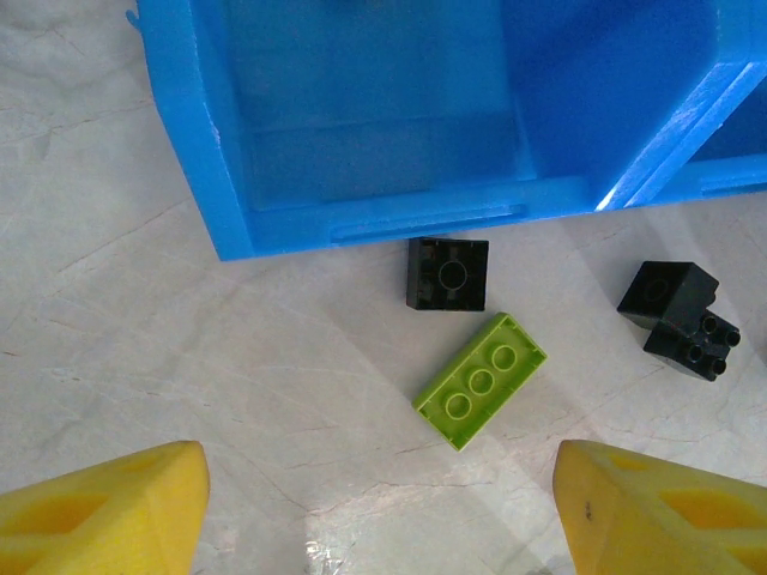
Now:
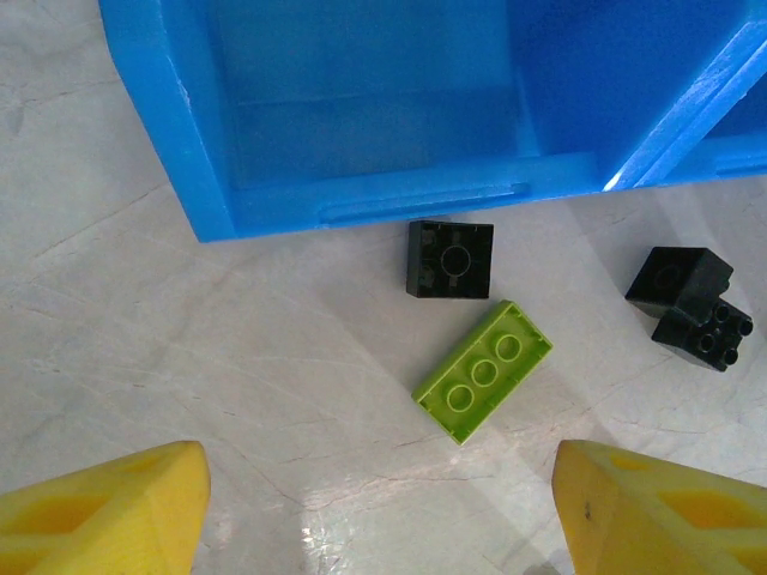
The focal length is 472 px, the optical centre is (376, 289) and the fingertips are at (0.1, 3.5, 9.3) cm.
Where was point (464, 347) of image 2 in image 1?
[462, 358]
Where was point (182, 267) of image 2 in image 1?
[195, 281]
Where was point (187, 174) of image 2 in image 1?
[213, 200]
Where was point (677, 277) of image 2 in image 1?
[665, 290]
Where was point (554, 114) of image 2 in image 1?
[550, 139]
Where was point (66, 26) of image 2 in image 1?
[91, 60]
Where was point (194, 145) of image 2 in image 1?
[221, 175]
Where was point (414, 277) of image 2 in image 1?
[413, 290]
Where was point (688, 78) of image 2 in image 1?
[668, 110]
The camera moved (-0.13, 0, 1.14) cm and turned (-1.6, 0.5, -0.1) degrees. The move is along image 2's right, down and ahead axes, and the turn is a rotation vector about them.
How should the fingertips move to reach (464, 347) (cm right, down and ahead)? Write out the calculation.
Same point in image 1: (462, 358)
Lens distortion: small
Without the rotation = (462, 358) rotated by (1.6, -0.5, 0.1) degrees = (457, 345)
Disparity in x = 457 - 464 = -7 px, too small to triangulate
Estimated depth: about 21.5 cm
Right of the camera = (x - centre x) * depth / focal length = (464 - 376) * 21.5 / 472 = 4.0 cm
Down from the camera = (y - centre y) * depth / focal length = (347 - 289) * 21.5 / 472 = 2.6 cm
Offset = (right, down, depth) - fingertips = (4.0, 2.6, 21.5) - (0.1, 3.5, 9.3) = (3.9, -0.9, 12.2) cm
Between the fingers? no
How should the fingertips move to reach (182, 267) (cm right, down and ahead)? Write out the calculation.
Same point in image 1: (195, 281)
Lens distortion: small
Without the rotation = (195, 281) rotated by (1.6, -0.5, 0.1) degrees = (190, 267)
Disparity in x = 190 - 182 = 8 px, too small to triangulate
Estimated depth: about 19.8 cm
Right of the camera = (x - centre x) * depth / focal length = (182 - 376) * 19.8 / 472 = -8.1 cm
Down from the camera = (y - centre y) * depth / focal length = (267 - 289) * 19.8 / 472 = -0.9 cm
Offset = (right, down, depth) - fingertips = (-8.1, -0.9, 19.8) - (0.1, 3.5, 9.3) = (-8.2, -4.4, 10.5) cm
Between the fingers? no
